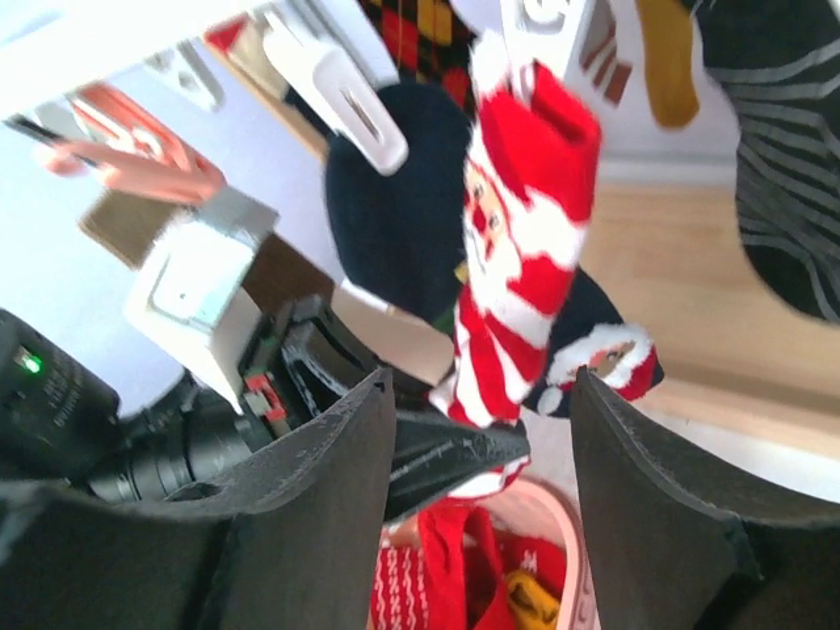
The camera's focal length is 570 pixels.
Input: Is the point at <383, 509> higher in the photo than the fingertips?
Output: no
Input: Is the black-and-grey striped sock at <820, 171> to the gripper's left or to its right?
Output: right
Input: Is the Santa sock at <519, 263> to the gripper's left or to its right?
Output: right
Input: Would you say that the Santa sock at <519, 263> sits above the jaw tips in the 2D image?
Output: yes
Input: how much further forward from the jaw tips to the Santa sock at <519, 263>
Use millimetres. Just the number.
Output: 42
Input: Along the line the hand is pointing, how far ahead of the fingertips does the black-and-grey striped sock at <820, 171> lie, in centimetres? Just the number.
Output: 8.0
